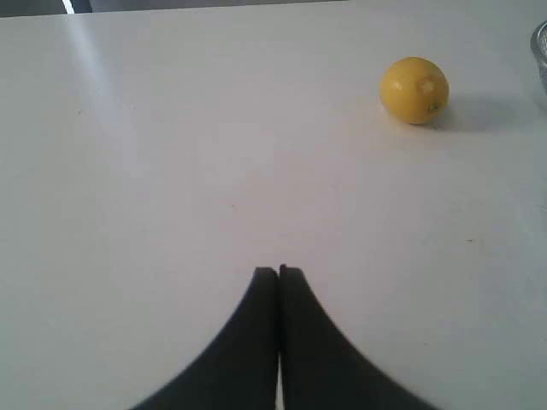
Looking at the lemon located at x=414, y=90, how wide is it?
[A] 4.3 cm
[B] 9.5 cm
[C] 2.9 cm
[D] 6.4 cm
-> [D]
